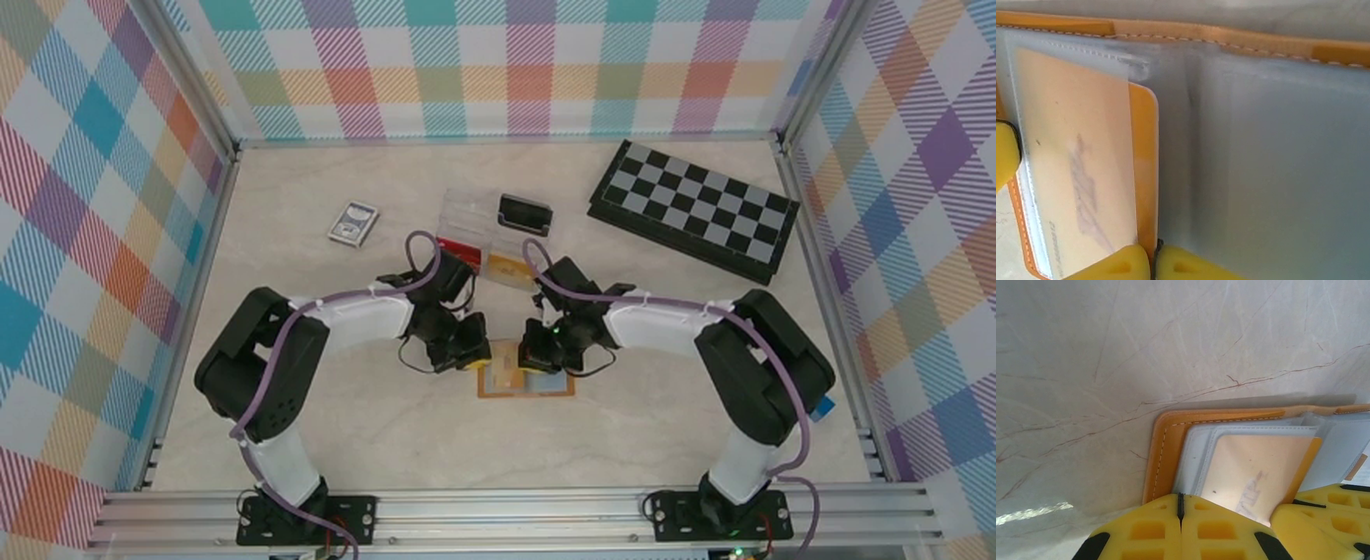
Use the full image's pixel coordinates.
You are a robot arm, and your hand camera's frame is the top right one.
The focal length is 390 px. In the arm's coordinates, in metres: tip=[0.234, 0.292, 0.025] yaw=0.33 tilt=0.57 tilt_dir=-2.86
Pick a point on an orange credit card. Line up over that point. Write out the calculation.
Orange credit card: at (1144, 161)
Spot straight below the gripper: (1179, 237)
Gap right in the picture ≈ -0.005 m
Gap up in the picture ≈ 0.026 m
Picture right, in the arm's axes = (cos(yaw), sin(yaw)) = (cos(0.33), sin(0.33)) = (0.946, 0.324)
Picture up, in the arm's axes = (-sin(yaw), cos(yaw)) = (-0.324, 0.946)
Move = gap right · picture right + gap up · picture up = -0.005 · (0.946, 0.324) + 0.026 · (-0.324, 0.946) = (-0.013, 0.023) m
New position = tip + move = (0.234, 0.292) + (-0.013, 0.023) = (0.221, 0.315) m
Distance to move = √((-0.013)² + 0.023²) = 0.026 m
Lined up already (within 0.02 m)? 0.026 ≥ 0.02, so no
